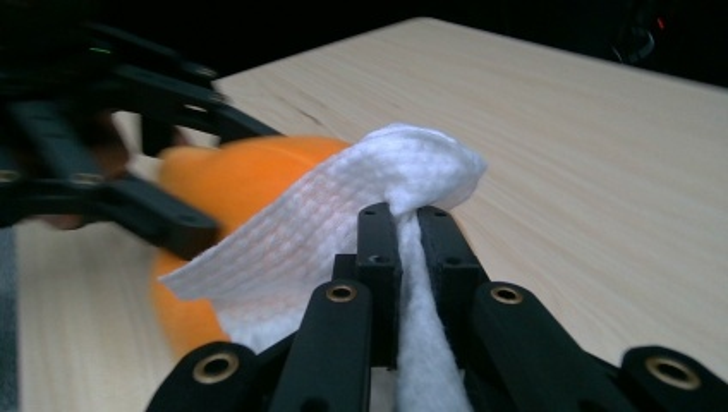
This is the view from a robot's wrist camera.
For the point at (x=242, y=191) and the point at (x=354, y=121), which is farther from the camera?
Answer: The point at (x=354, y=121)
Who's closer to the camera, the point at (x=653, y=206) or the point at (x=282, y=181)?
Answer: The point at (x=282, y=181)
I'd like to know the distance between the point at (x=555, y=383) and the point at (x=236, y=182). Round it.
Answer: 4 in
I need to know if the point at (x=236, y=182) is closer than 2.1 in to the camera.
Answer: No
